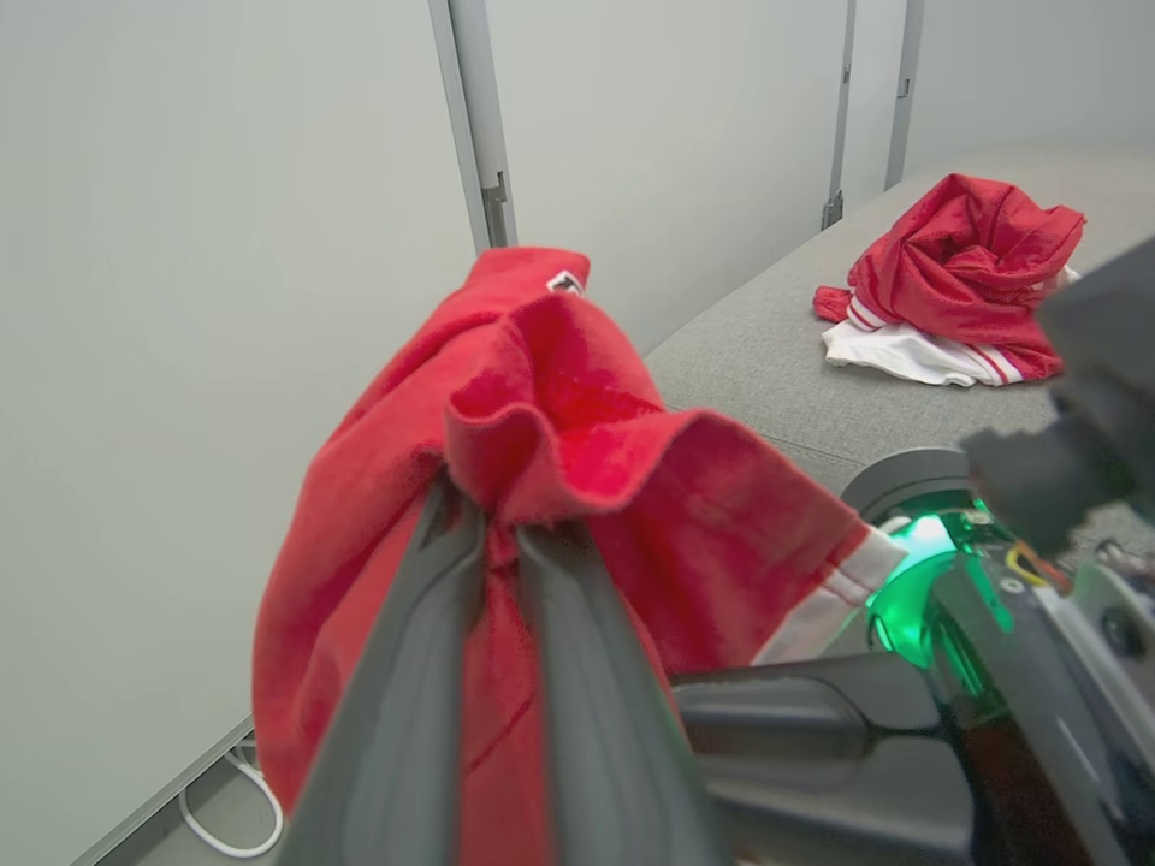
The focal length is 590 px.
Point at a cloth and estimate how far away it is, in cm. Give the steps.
Pixel: (951, 280)
Opposite edges: (929, 383), (963, 175)
Size in the image = sqrt((963 - 929)**2 + (383 - 175)**2) = 211 px
Physical size ~ 15.4 cm
Distance = focal length * physical size / size in the image = 590 * 15.4 / 211 = 43.1 cm
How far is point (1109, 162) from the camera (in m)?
0.791
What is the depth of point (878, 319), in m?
0.470
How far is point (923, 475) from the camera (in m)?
0.147
